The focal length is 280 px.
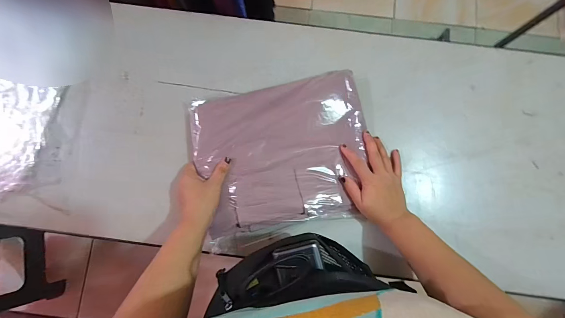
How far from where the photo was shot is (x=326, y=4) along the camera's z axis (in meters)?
1.31

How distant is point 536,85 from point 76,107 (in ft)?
2.83

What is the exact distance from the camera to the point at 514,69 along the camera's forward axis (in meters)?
0.53

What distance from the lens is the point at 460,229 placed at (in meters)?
0.49

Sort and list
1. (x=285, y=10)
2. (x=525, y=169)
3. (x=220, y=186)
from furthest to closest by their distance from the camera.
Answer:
(x=285, y=10) > (x=525, y=169) > (x=220, y=186)

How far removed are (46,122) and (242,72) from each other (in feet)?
1.19

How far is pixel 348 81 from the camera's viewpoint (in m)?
0.50

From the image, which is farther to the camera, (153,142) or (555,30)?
(555,30)

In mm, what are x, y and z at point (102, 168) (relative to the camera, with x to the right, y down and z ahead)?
(-328, 17, 510)

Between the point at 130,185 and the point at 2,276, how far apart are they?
119.5 cm

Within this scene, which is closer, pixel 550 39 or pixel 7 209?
pixel 7 209

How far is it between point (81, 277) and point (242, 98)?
46.74 inches

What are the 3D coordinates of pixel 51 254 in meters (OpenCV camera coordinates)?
(-0.912, 0.376, 1.104)

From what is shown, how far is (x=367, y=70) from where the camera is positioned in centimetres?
53.1

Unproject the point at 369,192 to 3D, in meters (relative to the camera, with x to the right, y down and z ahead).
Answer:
(0.145, 0.055, 0.465)

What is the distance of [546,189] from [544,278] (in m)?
0.15

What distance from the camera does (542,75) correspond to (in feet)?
1.72

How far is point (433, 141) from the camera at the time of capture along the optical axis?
516mm

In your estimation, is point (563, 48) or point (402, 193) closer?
point (402, 193)

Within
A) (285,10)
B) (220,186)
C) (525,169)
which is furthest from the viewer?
(285,10)

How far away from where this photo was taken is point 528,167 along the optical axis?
0.51 m

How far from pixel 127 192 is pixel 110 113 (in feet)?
0.50

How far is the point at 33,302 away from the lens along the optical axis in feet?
3.60
